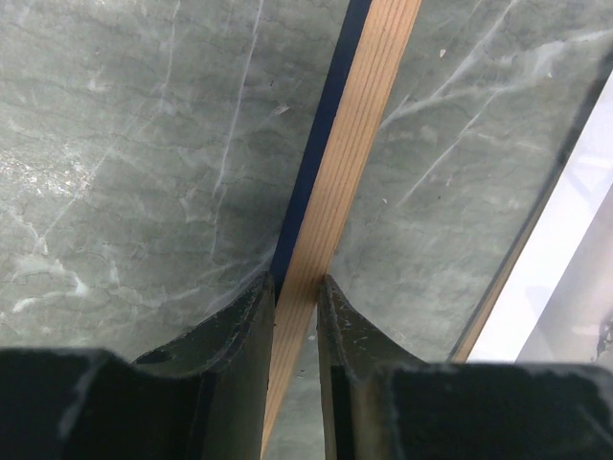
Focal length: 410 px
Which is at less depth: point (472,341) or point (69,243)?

point (69,243)

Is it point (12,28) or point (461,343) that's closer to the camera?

point (12,28)

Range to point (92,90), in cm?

12.1

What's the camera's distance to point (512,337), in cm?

21.8

